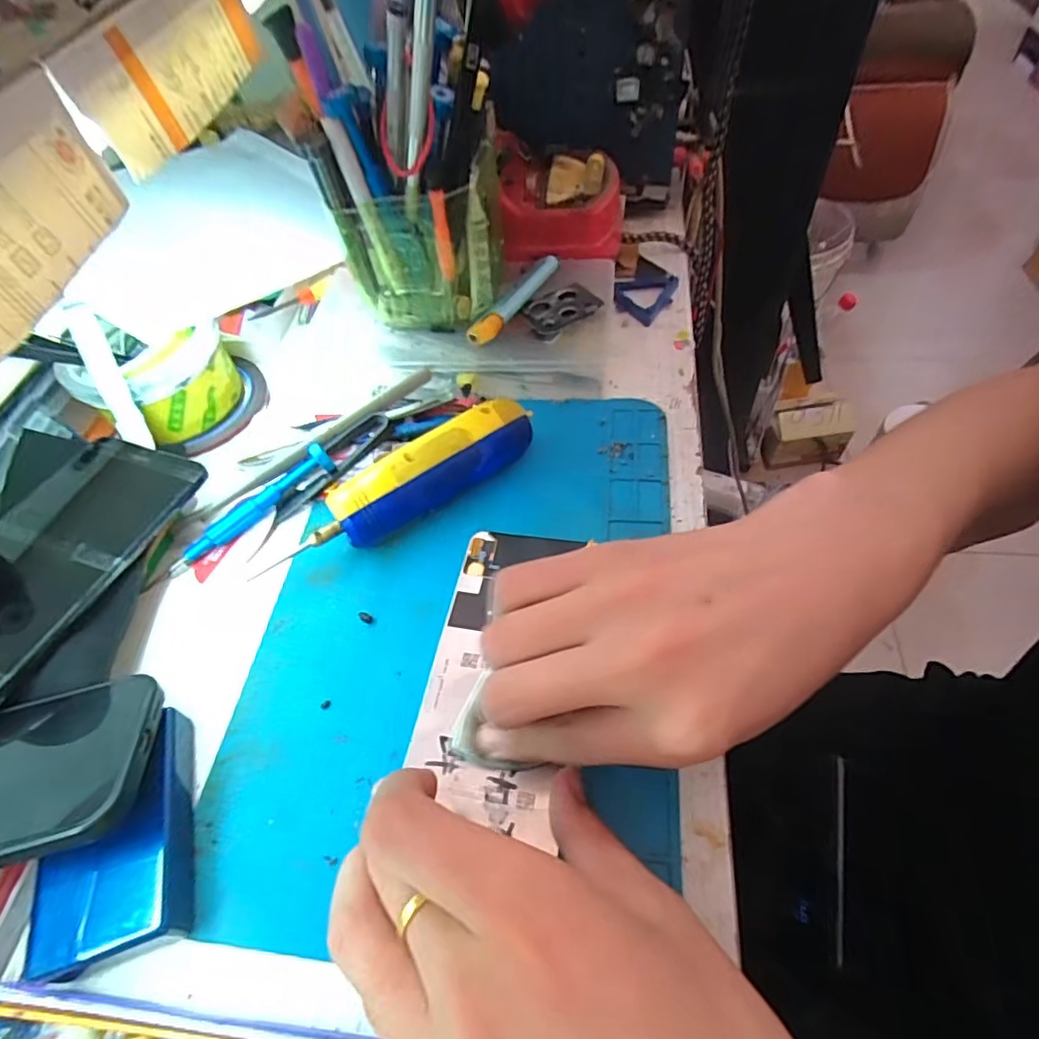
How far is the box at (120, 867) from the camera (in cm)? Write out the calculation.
Opposite edges: (175, 709), (24, 981)
Physical span parallel to the image plane ≈ 12.1 cm
Span in the image = √((175 − 24)² + (981 − 709)²) = 311 px
Focal length ≈ 570 px
Depth = focal length × physical span ÷ span in the image = 570 × 12.1 ÷ 311 = 22.2 cm
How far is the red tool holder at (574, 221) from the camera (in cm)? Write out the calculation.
Opposite edges: (511, 135), (511, 264)
Physical span parallel to the image plane ≈ 8.9 cm
Span in the image = 264 − 135 = 129 px
Depth = focal length × physical span ÷ span in the image = 570 × 8.9 ÷ 129 = 39.3 cm
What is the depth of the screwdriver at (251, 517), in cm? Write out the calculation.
Opposite edges: (169, 575), (329, 454)
Physical span parallel to the image plane ≈ 11.0 cm
Span in the image = √((329 − 169)² + (575 − 454)²) = 201 px
Depth = focal length × physical span ÷ span in the image = 570 × 11.0 ÷ 201 = 31.2 cm
